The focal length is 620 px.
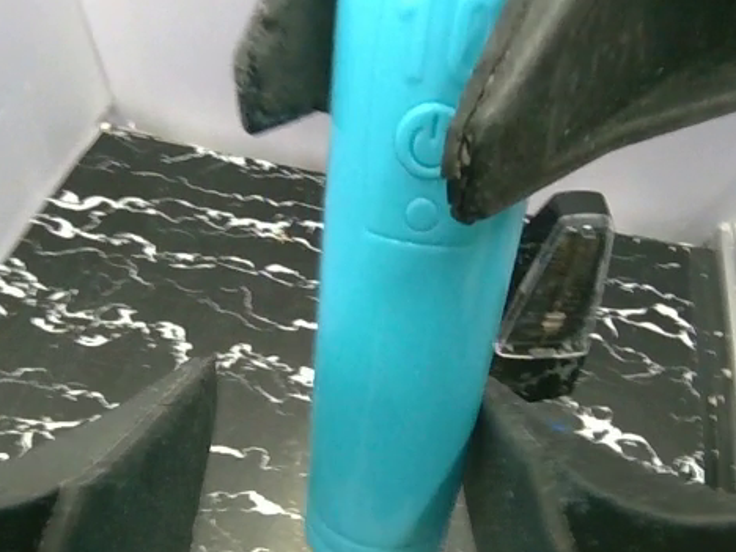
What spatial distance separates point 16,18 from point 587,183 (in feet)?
2.020

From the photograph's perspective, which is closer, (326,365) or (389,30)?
(389,30)

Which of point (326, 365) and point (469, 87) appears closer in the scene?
point (469, 87)

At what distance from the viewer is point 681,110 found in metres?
0.096

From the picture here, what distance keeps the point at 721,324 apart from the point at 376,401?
25.22 inches

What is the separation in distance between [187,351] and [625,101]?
53.9cm

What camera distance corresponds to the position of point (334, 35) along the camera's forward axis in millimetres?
98

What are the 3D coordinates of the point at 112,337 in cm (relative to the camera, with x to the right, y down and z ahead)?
(-24.7, 5.9, 58.1)

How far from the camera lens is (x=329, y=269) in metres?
0.105

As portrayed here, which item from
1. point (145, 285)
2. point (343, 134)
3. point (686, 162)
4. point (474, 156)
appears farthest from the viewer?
point (686, 162)

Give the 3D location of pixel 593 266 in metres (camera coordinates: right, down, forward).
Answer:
(0.165, -0.007, 0.460)

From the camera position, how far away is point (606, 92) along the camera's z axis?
82 millimetres

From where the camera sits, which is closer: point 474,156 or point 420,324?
point 474,156

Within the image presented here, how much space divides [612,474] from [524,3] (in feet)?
0.197

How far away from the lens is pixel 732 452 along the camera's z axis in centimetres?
55.4

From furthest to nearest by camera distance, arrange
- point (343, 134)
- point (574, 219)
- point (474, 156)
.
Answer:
point (574, 219) → point (343, 134) → point (474, 156)

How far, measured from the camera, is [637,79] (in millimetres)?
88

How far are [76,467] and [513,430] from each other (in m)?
0.065

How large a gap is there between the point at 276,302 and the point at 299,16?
0.534 meters

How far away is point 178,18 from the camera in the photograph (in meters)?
0.663

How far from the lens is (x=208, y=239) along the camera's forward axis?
0.659 meters

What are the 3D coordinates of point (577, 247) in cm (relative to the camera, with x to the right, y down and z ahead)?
(14.9, -2.0, 44.5)

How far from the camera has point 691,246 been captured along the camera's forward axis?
2.334ft
